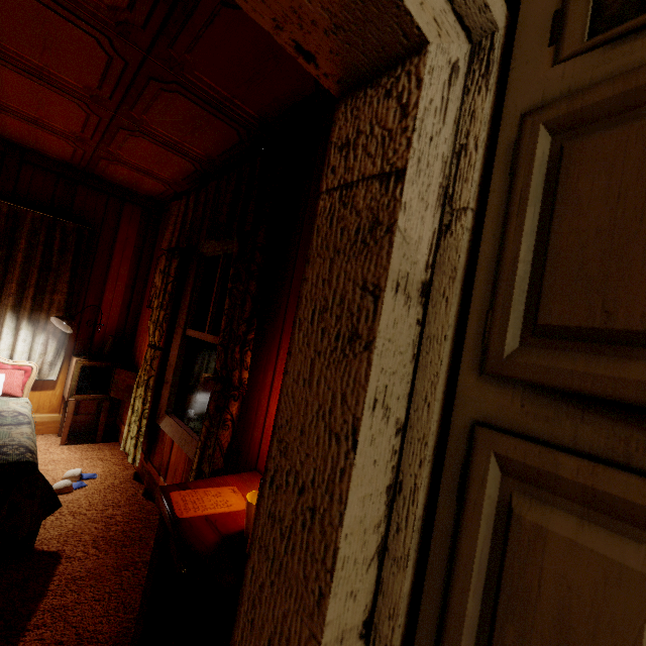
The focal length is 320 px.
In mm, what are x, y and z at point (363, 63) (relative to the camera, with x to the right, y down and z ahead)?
(77, -493, 612)

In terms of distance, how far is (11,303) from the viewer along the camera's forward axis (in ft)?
10.5

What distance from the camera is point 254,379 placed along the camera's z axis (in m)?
1.96

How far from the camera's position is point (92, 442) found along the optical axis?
3.59m

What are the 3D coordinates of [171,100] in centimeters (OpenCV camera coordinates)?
(-98, -143, 208)

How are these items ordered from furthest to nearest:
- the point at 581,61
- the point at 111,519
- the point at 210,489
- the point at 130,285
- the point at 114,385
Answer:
the point at 130,285 > the point at 114,385 > the point at 111,519 > the point at 210,489 > the point at 581,61

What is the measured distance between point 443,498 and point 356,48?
2.70 feet

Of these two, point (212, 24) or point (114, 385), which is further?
point (114, 385)

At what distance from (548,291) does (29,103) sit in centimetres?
358

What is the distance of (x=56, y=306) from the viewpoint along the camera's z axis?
3408mm

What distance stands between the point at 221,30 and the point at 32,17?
3.37 ft

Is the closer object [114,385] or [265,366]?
[265,366]

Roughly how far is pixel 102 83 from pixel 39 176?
2023mm

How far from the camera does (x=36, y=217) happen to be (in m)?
3.29

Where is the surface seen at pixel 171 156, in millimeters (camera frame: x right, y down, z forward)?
(-1337, -1462, 2844)

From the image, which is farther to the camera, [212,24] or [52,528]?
[52,528]

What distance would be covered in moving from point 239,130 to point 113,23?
821 mm

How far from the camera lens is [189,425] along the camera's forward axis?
8.46 ft

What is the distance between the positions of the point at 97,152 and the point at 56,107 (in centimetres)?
64

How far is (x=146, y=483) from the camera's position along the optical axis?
9.51 feet

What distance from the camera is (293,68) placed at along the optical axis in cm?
165

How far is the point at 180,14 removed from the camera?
1473mm

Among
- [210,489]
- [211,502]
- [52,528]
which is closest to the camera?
[211,502]
